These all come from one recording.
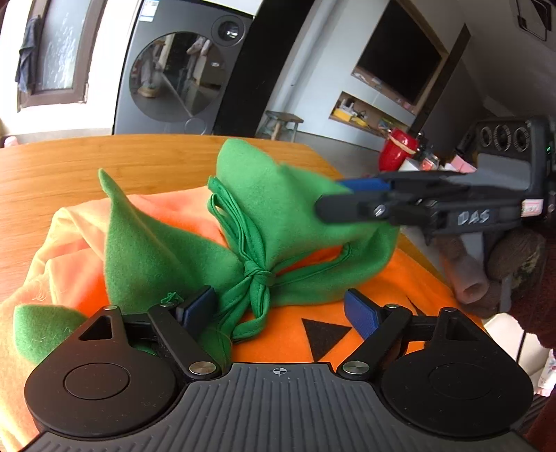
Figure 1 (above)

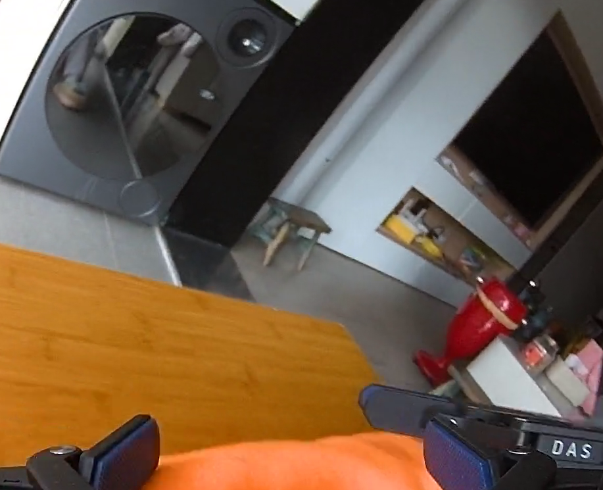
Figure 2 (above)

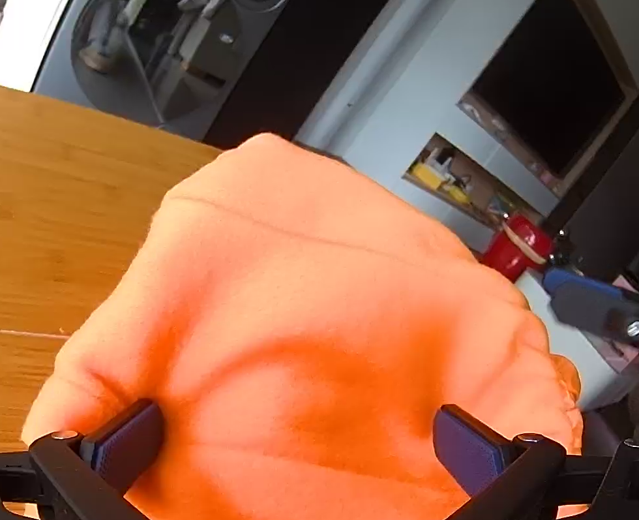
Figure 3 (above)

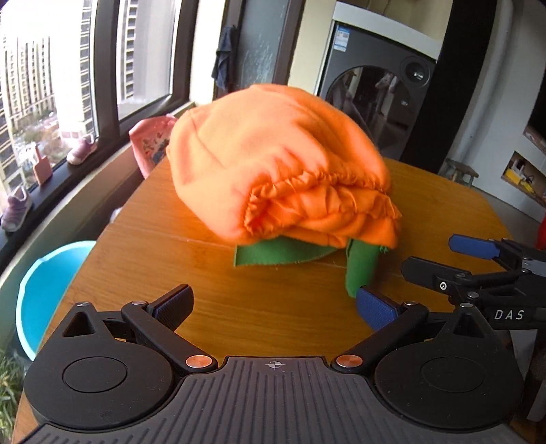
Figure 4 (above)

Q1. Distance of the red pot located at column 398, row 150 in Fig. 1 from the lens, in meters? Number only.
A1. 1.79

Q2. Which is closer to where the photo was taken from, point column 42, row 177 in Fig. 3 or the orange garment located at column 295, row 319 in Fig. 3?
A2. orange garment located at column 295, row 319 in Fig. 3

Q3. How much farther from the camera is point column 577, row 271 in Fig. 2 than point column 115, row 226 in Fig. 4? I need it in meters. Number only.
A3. 4.23

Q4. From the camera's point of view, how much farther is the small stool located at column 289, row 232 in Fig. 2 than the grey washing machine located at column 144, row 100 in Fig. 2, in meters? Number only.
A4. 0.73

